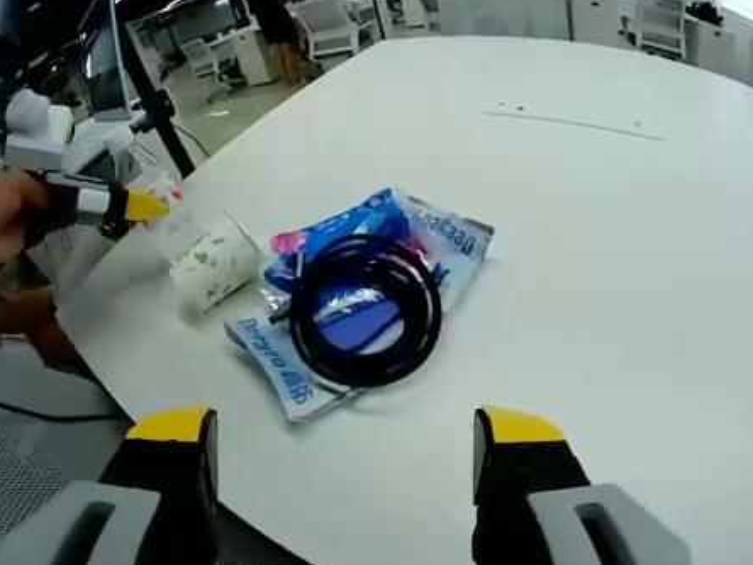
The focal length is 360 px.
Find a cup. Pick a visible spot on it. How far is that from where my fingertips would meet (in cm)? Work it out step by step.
Where the fingertips would meet: pixel (364, 399), depth ≈ 12.8 cm
Cup: pixel (211, 265), depth ≈ 30.4 cm
Forward = object depth - fingertip depth = 30.4 - 12.8 = 17.6 cm
Right of the fingertips ≈ -12.0 cm
Down from the fingertips ≈ -4.4 cm
Straight-line distance = √(forward² + right² + down²) = √(17.6² + (-12.0)² + (-4.4)²) = 21.8 cm
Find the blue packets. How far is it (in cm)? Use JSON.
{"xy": [379, 226], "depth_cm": 28.8}
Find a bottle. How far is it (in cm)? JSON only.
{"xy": [180, 219], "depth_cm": 35.4}
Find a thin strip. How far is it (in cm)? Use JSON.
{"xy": [574, 123], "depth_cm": 41.2}
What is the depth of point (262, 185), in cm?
48.7
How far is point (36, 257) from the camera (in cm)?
131.4
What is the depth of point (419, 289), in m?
0.256
